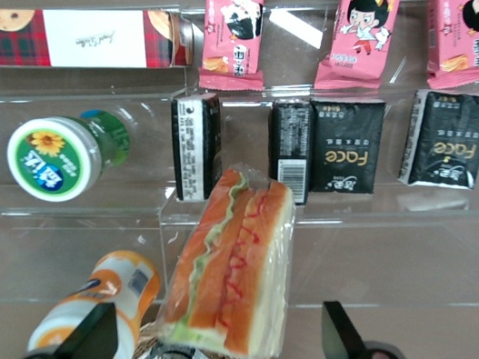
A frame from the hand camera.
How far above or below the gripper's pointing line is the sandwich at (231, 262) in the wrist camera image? 1.0 cm up
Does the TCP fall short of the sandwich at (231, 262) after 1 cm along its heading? yes
